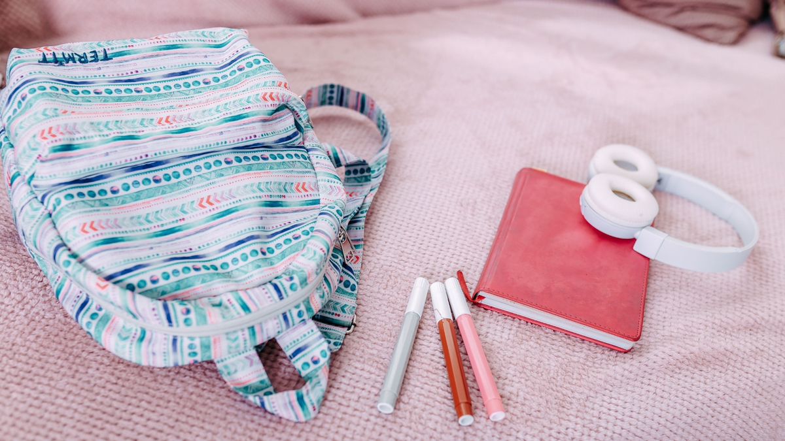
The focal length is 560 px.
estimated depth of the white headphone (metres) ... 0.52
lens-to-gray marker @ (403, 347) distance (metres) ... 0.45
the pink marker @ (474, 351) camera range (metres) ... 0.45
